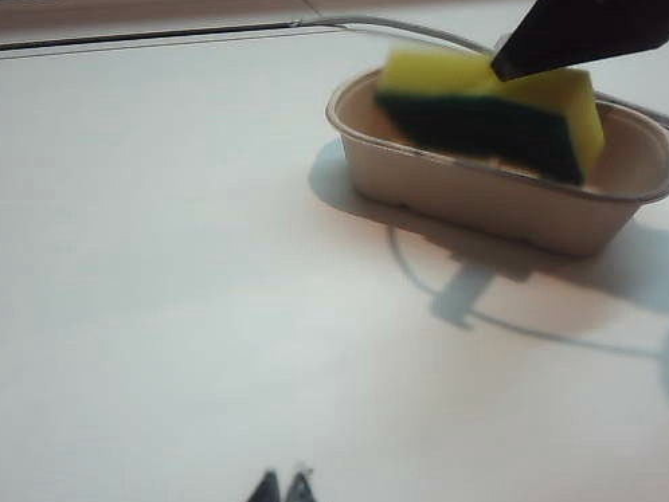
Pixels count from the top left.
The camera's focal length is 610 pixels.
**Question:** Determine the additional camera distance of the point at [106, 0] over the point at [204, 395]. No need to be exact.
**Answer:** Approximately 15 inches.

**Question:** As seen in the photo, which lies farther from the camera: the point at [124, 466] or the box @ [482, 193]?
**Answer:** My answer is the box @ [482, 193].

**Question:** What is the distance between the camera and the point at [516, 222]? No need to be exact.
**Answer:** Looks like 13 inches.

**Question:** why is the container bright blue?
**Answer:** it isn't blue, it's tan

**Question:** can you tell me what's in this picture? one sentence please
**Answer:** a dark gripper is holding a yellow and green sponge at a tan oval container on a white surface, with a thin cable running behind it.

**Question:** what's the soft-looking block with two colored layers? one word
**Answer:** sponge

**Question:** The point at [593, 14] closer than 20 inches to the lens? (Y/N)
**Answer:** Y

